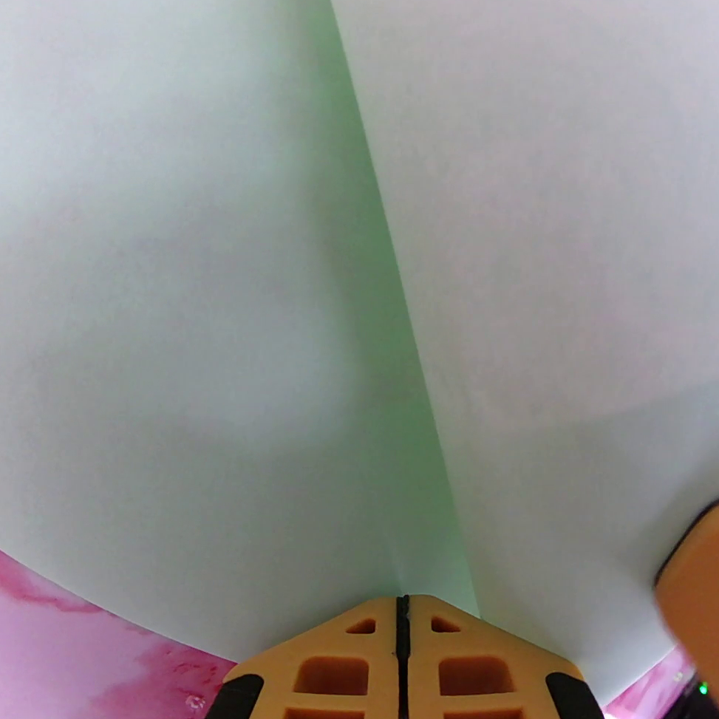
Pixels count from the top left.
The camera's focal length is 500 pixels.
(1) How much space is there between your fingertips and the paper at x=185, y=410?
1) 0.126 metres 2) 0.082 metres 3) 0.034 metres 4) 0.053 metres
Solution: 4
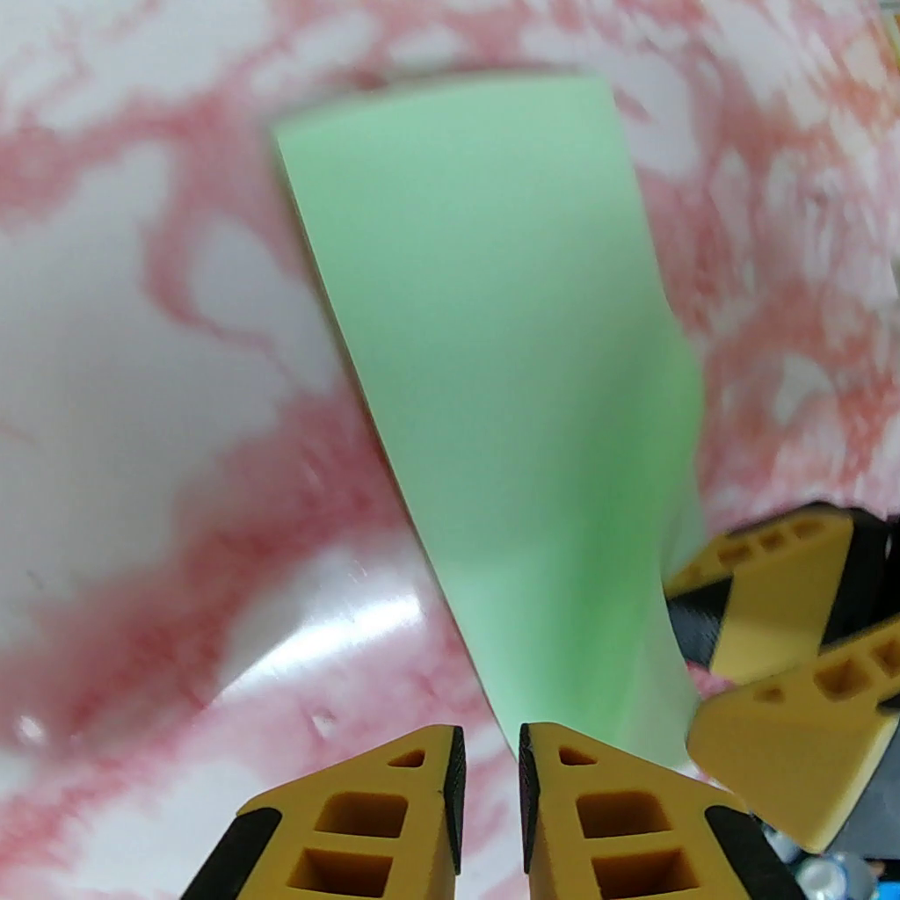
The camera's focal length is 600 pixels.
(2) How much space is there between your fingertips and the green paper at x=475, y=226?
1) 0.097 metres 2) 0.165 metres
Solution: 1
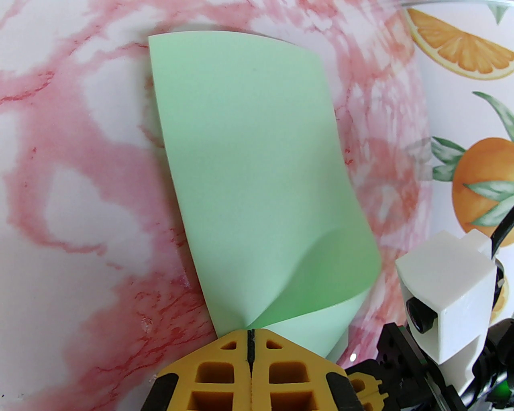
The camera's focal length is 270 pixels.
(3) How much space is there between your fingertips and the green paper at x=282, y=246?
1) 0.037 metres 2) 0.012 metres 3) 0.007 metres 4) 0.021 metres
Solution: 1
